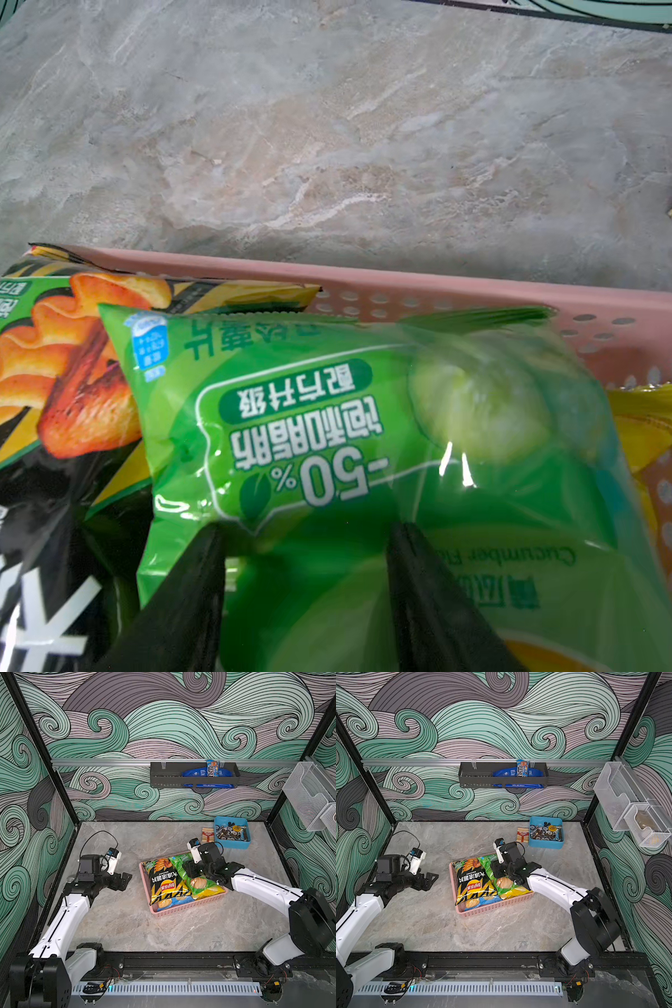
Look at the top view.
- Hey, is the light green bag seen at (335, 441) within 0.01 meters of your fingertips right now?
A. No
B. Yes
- A
